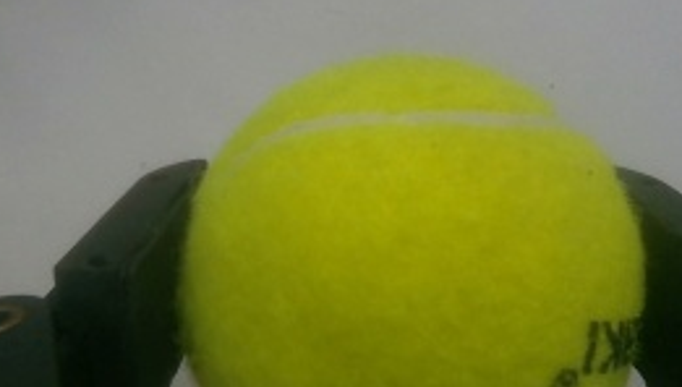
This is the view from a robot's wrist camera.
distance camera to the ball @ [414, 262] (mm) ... 60
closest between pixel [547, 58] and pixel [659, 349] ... pixel [659, 349]
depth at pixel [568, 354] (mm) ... 63
